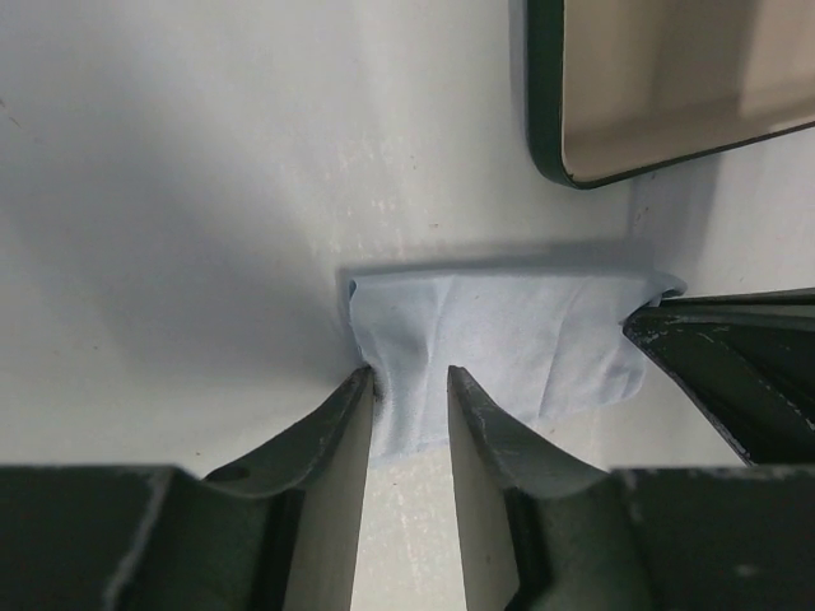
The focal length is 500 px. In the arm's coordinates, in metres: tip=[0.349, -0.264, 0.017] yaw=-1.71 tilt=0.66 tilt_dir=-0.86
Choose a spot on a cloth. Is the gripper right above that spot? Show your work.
Cloth: at (536, 334)
Going straight down, the gripper lands at: (401, 364)
Error right in the picture ≈ 0.054 m
Error up in the picture ≈ -0.002 m
Picture right, in the arm's axes = (cos(yaw), sin(yaw)) = (cos(-1.71), sin(-1.71)) = (-0.139, -0.990)
Picture up, in the arm's axes = (-sin(yaw), cos(yaw)) = (0.990, -0.139)
Move = error right · picture right + error up · picture up = 0.054 · (-0.139, -0.990) + (-0.002) · (0.990, -0.139) = (-0.009, -0.053) m
New position = tip + move = (0.349, -0.264) + (-0.009, -0.053) = (0.340, -0.317) m
Length of the move = √((-0.009)² + (-0.053)²) = 0.054 m
Lined up (within 0.02 m)? 0.054 ≥ 0.02, so no
